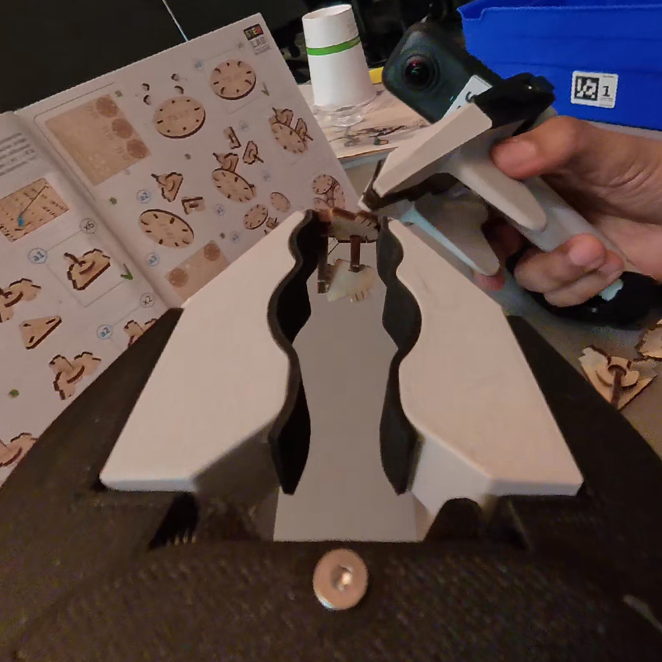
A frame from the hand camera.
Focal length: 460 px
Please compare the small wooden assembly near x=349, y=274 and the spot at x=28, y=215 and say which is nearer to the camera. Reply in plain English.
Looks like the small wooden assembly near x=349, y=274.
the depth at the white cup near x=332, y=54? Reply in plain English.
The camera is 51.6 centimetres from the white cup near x=332, y=54.
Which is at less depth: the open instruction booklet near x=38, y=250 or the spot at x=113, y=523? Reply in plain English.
The closer one is the spot at x=113, y=523.
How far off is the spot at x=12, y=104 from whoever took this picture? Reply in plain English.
Depth: 22.4 centimetres.
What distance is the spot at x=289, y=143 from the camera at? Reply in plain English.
The camera is 32.1 centimetres from the spot at x=289, y=143.
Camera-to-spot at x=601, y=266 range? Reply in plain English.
About 20.8 centimetres.
